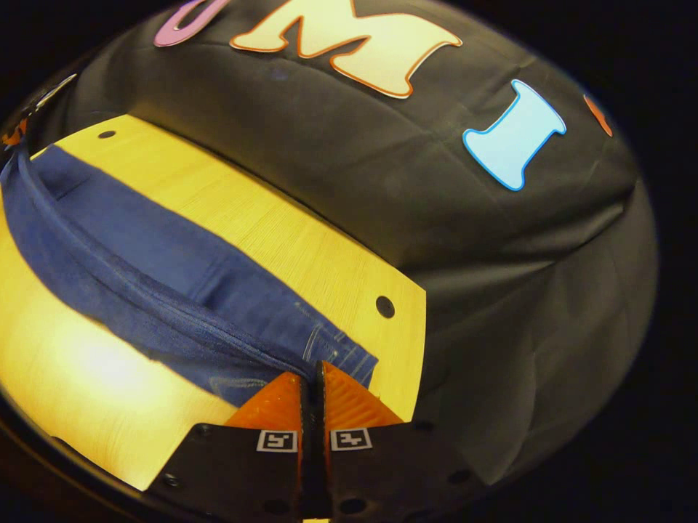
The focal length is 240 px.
- camera depth of the surface at (x=415, y=132) (cm): 27
- farther from lens, the surface at (x=305, y=226) or the surface at (x=264, y=118): surface at (x=305, y=226)
- the surface at (x=174, y=182)-the surface at (x=276, y=99) closer to camera: surface at (x=276, y=99)
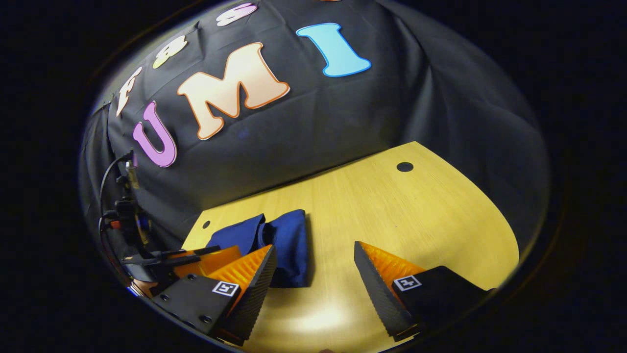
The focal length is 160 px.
- camera depth of the surface at (x=188, y=204) (cm): 59
- farther from lens, the surface at (x=389, y=191) or the surface at (x=348, y=132): surface at (x=348, y=132)
